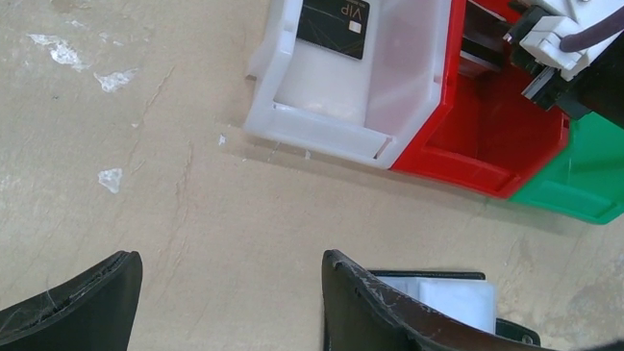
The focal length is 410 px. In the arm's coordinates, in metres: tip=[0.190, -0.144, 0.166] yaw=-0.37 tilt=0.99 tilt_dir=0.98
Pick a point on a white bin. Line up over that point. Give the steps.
White bin: pixel (345, 107)
Going straight down, the gripper lands at: (172, 251)
Offset right in the picture ≈ 0.140 m
Offset up in the picture ≈ 0.118 m
Picture right, in the arm's axes = (cos(yaw), sin(yaw)) = (cos(-0.37), sin(-0.37)) = (0.932, -0.362)
Picture up, in the arm's axes = (-sin(yaw), cos(yaw)) = (0.362, 0.932)
Move = offset right · picture right + offset up · picture up = 0.140 · (0.932, -0.362) + 0.118 · (0.362, 0.932) = (0.173, 0.059) m
New position = tip + move = (0.190, -0.144) + (0.173, 0.059) = (0.363, -0.085) m
Length of the move = √(0.173² + 0.059²) = 0.183 m
Lined up before the move (within 0.02 m)? 0.183 ≥ 0.02, so no
